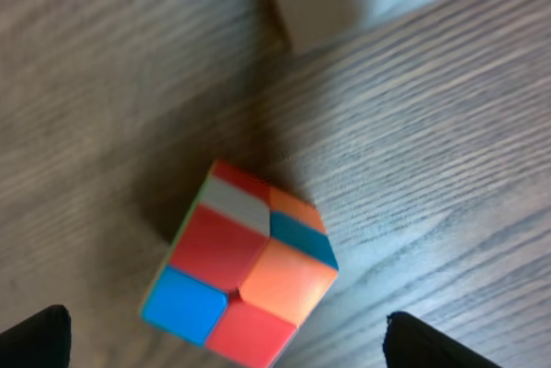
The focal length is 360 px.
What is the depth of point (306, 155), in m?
0.147
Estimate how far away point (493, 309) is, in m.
0.163
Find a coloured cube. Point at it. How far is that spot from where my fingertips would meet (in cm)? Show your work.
Where the fingertips would meet: pixel (227, 323), depth ≈ 9.5 cm
Coloured cube: pixel (242, 283), depth ≈ 11.2 cm
Ahead = object depth - fingertip depth = 11.2 - 9.5 = 1.7 cm
Right of the fingertips ≈ 0.5 cm
Down from the fingertips ≈ -0.7 cm
Distance = √(ahead² + right² + down²) = √(1.7² + 0.5² + (-0.7)²) = 1.9 cm
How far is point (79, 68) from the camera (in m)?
0.143
